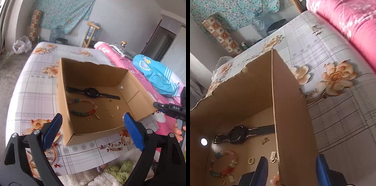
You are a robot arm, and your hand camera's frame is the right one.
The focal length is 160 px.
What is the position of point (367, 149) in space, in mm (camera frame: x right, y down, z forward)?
(105, 66, 162)

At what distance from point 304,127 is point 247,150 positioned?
0.492 ft

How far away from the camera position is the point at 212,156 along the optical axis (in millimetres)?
342

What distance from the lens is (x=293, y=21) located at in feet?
2.128

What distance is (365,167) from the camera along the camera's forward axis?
0.149m

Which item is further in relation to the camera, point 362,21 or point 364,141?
point 362,21

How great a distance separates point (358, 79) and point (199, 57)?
195.4 cm

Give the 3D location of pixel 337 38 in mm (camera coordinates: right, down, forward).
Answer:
(134, -143, 361)

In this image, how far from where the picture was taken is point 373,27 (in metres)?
0.289

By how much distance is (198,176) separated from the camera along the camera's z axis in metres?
0.292

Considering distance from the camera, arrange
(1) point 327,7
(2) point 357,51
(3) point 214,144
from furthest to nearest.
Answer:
(1) point 327,7 → (3) point 214,144 → (2) point 357,51

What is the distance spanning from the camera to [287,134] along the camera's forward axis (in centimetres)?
14.7

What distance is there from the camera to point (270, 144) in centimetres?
27.1

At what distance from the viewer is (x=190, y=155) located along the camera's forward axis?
311mm

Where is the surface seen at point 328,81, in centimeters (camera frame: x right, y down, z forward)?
(8.5, -2.4, 28.4)

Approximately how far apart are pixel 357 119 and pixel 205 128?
0.364m

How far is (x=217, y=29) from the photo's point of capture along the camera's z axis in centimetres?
182.6

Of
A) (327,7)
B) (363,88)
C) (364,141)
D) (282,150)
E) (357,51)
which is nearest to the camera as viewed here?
(282,150)

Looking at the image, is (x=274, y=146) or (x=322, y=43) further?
(x=322, y=43)

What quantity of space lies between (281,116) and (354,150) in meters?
0.107

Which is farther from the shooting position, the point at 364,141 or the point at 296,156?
the point at 364,141

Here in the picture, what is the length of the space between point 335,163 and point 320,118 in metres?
0.084

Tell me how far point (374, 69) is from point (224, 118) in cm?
34.4
